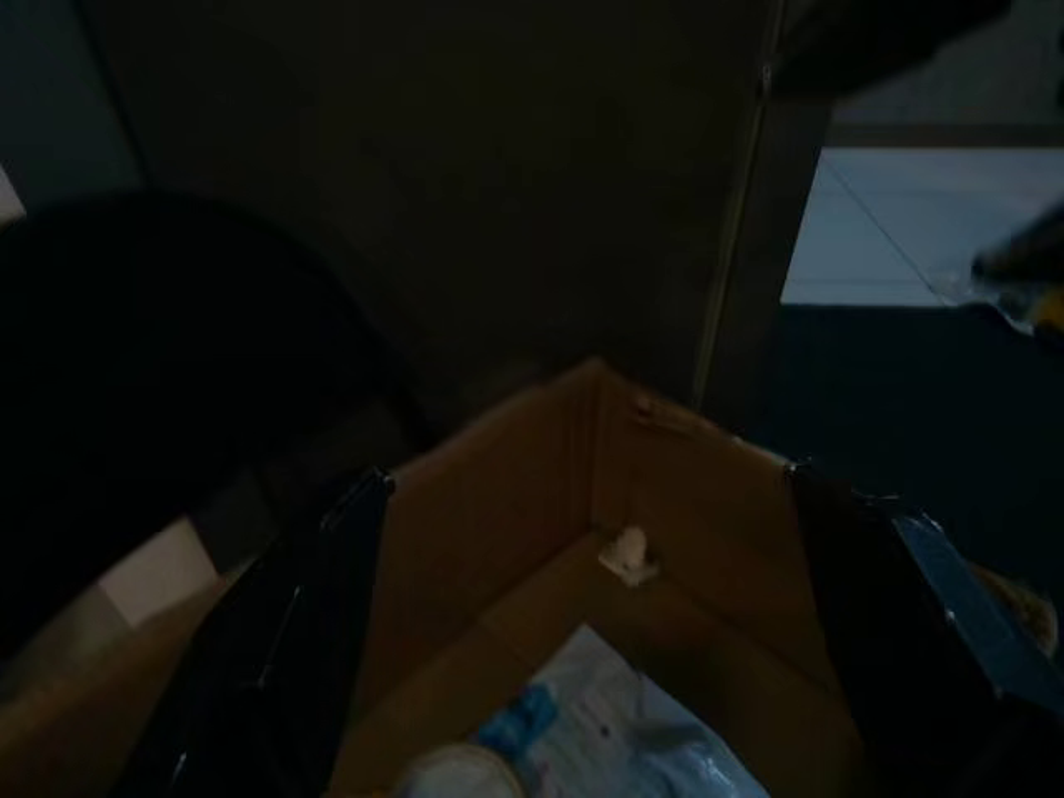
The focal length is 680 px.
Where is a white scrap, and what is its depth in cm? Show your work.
Position in the image: (625, 556)
Opposite edges: (615, 541), (651, 577)
Apparent size = sqrt((651 - 615)^2 + (577 - 541)^2) = 51 px
True size: about 3.9 cm
Depth = focal length * true size / apparent size = 680 * 3.9 / 51 = 52.0 cm
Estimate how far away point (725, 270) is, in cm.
58.8
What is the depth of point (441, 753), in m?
0.372
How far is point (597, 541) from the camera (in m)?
0.558
